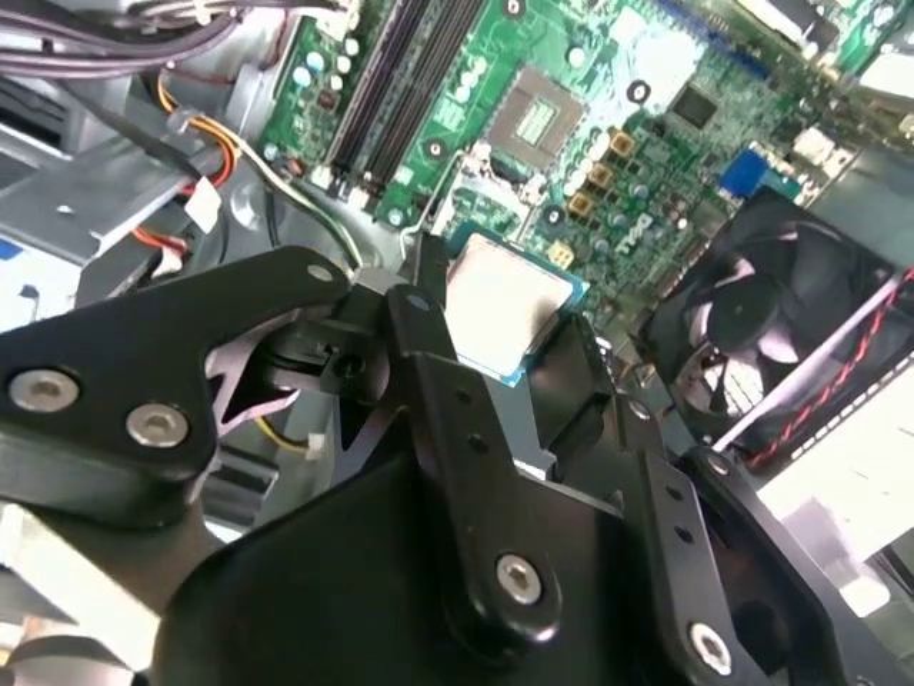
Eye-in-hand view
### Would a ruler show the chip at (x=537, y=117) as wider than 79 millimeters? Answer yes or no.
no

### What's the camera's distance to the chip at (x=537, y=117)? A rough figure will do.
285 millimeters

